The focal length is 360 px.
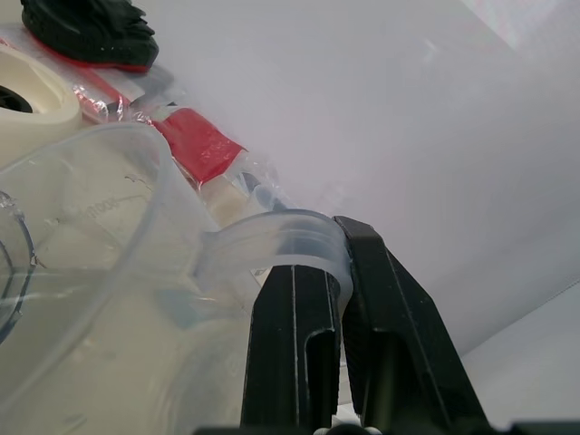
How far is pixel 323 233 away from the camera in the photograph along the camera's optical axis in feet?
0.252

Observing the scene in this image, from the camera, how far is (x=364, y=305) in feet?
0.207

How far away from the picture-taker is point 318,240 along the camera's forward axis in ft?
0.246

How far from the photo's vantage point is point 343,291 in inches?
2.72

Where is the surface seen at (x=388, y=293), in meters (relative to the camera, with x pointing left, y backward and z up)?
(-0.018, -0.065, -0.014)

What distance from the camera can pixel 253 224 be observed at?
0.272 ft

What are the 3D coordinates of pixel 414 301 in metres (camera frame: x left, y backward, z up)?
(-0.023, -0.064, -0.015)

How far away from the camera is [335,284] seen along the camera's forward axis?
0.227 ft

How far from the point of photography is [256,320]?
61 mm

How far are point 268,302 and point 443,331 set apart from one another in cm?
3.0

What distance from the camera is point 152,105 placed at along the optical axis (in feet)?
1.777

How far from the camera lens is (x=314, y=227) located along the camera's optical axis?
7.8 cm

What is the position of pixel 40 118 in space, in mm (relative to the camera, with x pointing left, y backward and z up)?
(177, -255, 72)

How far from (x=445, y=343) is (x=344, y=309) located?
19mm
